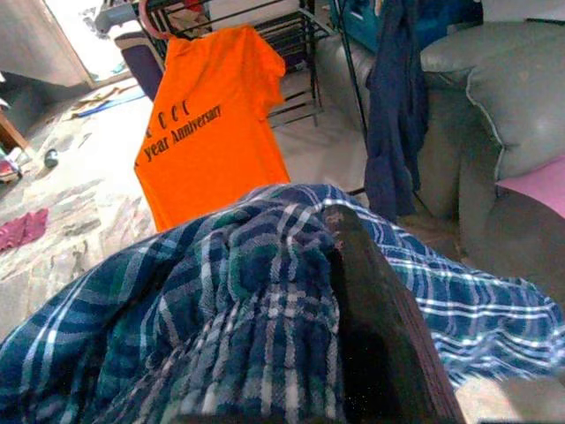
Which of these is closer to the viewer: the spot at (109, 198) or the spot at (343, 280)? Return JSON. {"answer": "spot at (343, 280)"}
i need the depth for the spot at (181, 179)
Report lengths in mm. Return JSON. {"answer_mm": 627}
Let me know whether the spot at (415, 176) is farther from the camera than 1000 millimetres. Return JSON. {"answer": false}
